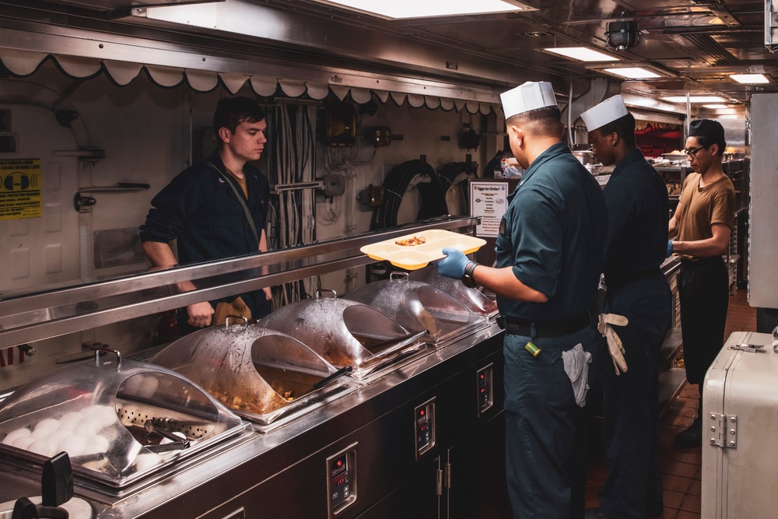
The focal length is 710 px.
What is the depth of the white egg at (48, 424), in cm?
193.9
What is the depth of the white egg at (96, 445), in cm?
186.3
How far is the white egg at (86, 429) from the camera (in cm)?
191.0
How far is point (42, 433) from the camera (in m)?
1.907
